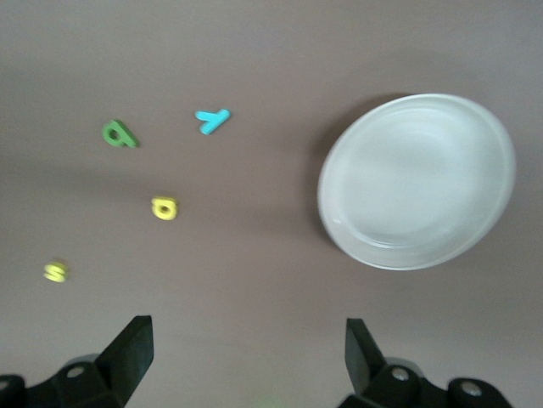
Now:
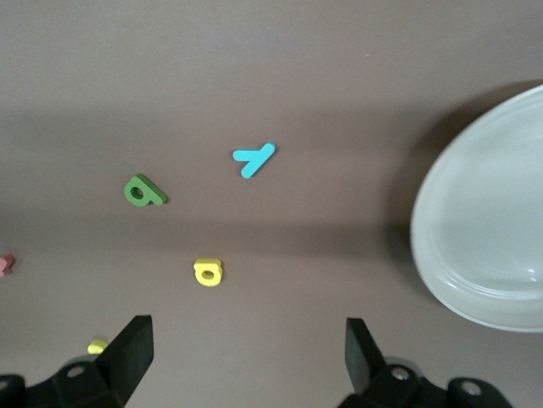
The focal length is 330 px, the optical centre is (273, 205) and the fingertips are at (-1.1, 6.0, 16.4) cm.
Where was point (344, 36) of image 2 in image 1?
[287, 39]
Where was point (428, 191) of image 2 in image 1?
[332, 162]
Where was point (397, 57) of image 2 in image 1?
[322, 61]
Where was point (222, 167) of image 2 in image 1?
[186, 123]
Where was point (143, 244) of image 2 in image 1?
[113, 179]
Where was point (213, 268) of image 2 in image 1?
[169, 205]
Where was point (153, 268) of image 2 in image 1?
[119, 200]
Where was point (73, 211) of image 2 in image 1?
[54, 144]
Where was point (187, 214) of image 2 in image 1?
[153, 158]
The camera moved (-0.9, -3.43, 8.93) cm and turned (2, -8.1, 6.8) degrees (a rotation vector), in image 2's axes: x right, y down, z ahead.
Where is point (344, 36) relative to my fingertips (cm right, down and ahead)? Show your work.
Match in image 1: (287, 39)
Lens distortion: small
With the camera's turn undone = (287, 39) rotated by (-2, 8.1, -6.8) degrees = (314, 48)
Parallax in x = 314 − 344 = -30 px
Pixels from centre = 314 − 273 = 41 px
Depth = (focal length × move right − pixels from centre × move ahead) / parallax = (330 × (-0.9) − 41 × 8.93) / (-30) = (-297 − 366.13) / (-30) = -663.13 / (-30) = 22.1 cm
Right of the camera = (x − centre x) × depth / focal length = (344 − 273) × 22.1 / 330 = 4.8 cm
Down from the camera = (y − centre y) × depth / focal length = (36 − 205) × 22.1 / 330 = -11.3 cm
From the fingertips = (right, down, depth) − fingertips = (4.8, -11.3, 22.1) − (-1.1, 6.0, 16.4) = (5.9, -17.3, 5.7) cm
Is that point where the fingertips would close? no
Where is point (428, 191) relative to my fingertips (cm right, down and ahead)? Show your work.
Match in image 1: (332, 162)
Lens distortion: small
With the camera's turn undone = (332, 162) rotated by (-2, 8.1, -6.8) degrees = (376, 163)
Parallax in x = 376 − 428 = -52 px
Pixels from centre = 376 − 273 = 103 px
Depth = (focal length × move right − pixels from centre × move ahead) / parallax = (330 × (-0.9) − 103 × 8.93) / (-52) = (-297 − 919.79) / (-52) = -1216.79 / (-52) = 23.4 cm
Right of the camera = (x − centre x) × depth / focal length = (428 − 273) × 23.4 / 330 = 11.0 cm
Down from the camera = (y − centre y) × depth / focal length = (191 − 205) × 23.4 / 330 = -1.0 cm
From the fingertips = (right, down, depth) − fingertips = (11.0, -1.0, 23.4) − (-1.1, 6.0, 16.4) = (12.1, -7.0, 7.0) cm
Is that point where the fingertips would close? no
